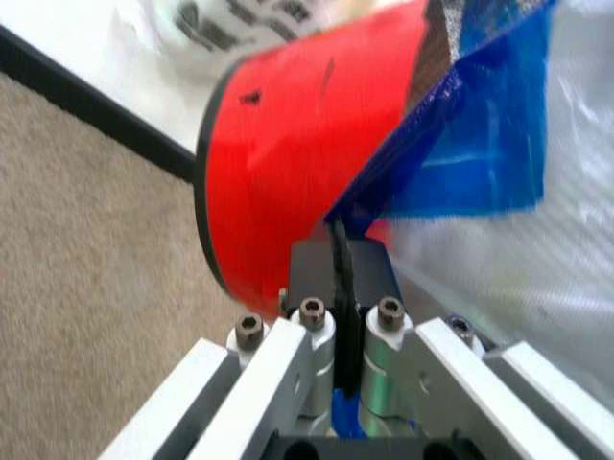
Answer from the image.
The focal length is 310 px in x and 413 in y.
depth of the point at (x=283, y=394)
Give it in centimeters. Roughly is fine. Just the number.
7
Which lies at the greater depth: the point at (x=158, y=180) or the point at (x=87, y=390)?
point at (x=158, y=180)
When you look at this photo, can you tell me which of the two, the point at (x=43, y=165) or the point at (x=101, y=156), is positioned farther away from the camera that took it?
point at (x=101, y=156)
What's the range from the camera to the point at (x=46, y=244)? Give it in centimeters. Roughly is fine. Just the number.
36
Find the real distance, not the image one, between the point at (x=283, y=394) and the point at (x=159, y=185). Give it in centimeters. Roughly is fine. Just the number.
51
Along the viewing direction, how far away is the point at (x=159, y=185)? Give it in centimeters. Roughly is fine. Just the number.
52
Distance, the point at (x=87, y=390) to the point at (x=101, y=156)? Give it in centimeters. Roughly is fine. Just the number.
25
Q: distance between the point at (x=43, y=165) and the point at (x=158, y=180)? Give it in centimeters. Roughly is fine. Just the number.
15
